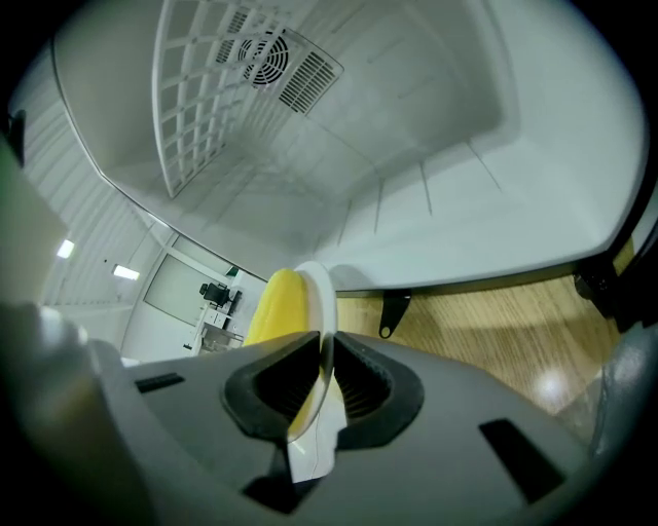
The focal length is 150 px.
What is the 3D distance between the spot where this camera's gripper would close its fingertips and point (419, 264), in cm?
9.6

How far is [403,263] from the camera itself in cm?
13.0

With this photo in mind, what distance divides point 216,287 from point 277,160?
15.325ft

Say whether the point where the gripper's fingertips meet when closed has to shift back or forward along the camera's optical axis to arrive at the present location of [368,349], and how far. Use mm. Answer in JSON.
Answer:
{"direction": "back", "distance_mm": 28}

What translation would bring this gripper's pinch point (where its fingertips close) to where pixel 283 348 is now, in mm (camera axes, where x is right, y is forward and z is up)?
(-18, -29, 3)

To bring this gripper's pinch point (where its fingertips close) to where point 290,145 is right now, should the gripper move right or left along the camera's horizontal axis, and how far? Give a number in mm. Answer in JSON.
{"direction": "left", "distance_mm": 62}

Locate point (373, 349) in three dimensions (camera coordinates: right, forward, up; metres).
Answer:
(0.025, 0.078, -0.050)

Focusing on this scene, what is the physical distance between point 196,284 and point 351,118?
5190 mm

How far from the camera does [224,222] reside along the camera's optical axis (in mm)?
224

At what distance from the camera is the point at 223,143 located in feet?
0.688

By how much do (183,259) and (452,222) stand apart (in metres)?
5.476

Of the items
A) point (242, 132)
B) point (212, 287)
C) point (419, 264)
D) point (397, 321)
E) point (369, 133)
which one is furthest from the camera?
point (212, 287)

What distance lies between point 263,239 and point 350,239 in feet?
0.506

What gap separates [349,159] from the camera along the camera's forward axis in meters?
0.239

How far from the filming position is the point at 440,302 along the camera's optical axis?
134 mm

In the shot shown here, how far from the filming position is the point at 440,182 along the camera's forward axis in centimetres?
13.2

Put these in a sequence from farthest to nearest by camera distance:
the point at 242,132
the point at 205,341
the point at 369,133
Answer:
the point at 205,341 > the point at 242,132 > the point at 369,133

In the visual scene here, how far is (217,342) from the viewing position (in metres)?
1.909

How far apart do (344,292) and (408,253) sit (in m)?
0.091

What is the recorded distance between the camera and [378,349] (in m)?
0.077

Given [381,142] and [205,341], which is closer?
[381,142]

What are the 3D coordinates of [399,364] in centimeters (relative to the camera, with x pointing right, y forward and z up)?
(3.3, 6.1, -4.9)

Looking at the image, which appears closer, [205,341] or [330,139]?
[330,139]

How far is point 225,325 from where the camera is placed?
3607 millimetres

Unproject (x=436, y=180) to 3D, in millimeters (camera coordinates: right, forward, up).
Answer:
(116, 137, 85)

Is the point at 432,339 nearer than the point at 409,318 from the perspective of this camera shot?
Yes
